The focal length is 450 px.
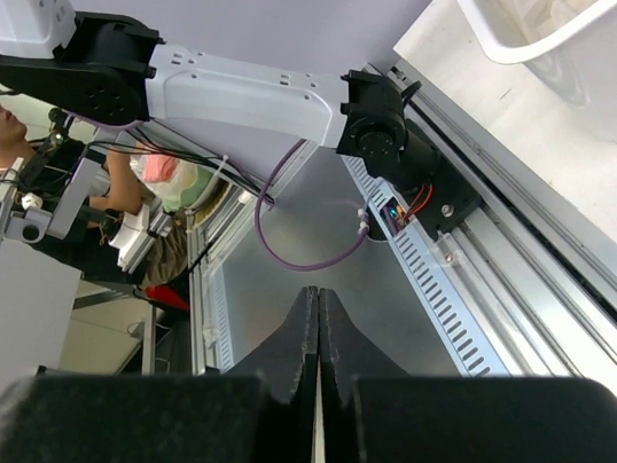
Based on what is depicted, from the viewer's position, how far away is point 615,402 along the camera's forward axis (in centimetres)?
3.3

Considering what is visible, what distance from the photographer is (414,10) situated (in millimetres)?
741

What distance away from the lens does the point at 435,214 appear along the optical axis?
503 millimetres

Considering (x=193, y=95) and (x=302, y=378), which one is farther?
(x=193, y=95)

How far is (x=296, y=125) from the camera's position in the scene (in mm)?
449

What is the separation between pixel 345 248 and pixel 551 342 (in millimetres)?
309

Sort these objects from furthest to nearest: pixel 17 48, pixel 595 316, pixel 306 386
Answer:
pixel 17 48 → pixel 595 316 → pixel 306 386

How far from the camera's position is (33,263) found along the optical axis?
8.055 ft

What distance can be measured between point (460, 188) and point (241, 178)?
1.496ft

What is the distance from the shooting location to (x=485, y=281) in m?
0.43

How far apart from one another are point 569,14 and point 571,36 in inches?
4.27

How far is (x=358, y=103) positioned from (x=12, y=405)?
44.5cm

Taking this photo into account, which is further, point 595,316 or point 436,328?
point 436,328

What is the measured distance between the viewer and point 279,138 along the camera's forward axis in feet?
2.72

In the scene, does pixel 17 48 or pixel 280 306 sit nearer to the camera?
pixel 17 48

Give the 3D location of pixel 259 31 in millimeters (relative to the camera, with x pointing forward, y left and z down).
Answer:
(708, 76, -312)

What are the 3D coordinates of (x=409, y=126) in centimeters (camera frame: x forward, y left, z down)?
(59.5, -13.5, -13.9)

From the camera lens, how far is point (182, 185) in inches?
38.34

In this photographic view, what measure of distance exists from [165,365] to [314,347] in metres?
3.07

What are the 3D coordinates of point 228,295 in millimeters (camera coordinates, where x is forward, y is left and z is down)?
(836, 147, 118)

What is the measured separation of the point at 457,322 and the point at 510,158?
183 mm

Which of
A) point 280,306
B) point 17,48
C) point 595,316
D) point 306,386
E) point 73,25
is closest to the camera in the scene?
point 306,386

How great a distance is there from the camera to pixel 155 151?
0.76m
